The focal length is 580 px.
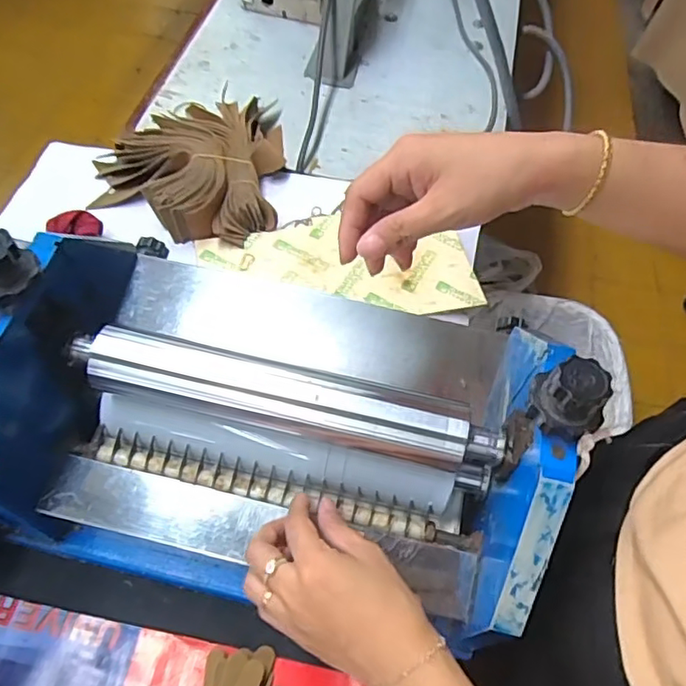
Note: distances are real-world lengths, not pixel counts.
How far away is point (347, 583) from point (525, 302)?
0.929m

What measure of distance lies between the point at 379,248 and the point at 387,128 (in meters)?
0.537

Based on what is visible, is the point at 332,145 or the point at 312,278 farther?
the point at 332,145

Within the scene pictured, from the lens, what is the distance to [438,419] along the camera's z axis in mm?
389

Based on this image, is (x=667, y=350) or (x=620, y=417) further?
(x=667, y=350)

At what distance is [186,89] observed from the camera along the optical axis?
0.837 meters

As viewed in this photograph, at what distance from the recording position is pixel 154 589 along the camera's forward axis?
48.9cm

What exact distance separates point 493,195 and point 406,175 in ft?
0.168

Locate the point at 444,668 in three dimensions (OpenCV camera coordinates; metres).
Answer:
(0.057, 0.182, 0.323)

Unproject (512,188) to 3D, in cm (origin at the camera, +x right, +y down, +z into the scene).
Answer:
(9.6, -8.8, 32.8)

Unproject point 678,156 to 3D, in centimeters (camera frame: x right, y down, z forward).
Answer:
(19.2, -10.7, 33.0)

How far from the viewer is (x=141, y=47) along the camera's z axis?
2037 mm

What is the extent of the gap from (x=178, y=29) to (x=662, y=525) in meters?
2.225

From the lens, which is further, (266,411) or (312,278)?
(312,278)

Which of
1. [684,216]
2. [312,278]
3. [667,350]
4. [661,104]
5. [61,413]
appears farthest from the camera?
[661,104]

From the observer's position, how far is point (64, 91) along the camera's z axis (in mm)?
2022

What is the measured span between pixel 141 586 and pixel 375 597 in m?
0.251

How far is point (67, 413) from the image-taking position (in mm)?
445

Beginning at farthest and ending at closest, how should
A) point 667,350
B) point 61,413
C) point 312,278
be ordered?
1. point 667,350
2. point 312,278
3. point 61,413

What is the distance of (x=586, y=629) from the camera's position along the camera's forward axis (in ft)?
1.251

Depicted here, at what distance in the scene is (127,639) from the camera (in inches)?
18.53

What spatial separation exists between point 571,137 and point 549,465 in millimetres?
187

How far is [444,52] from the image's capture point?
0.954 metres
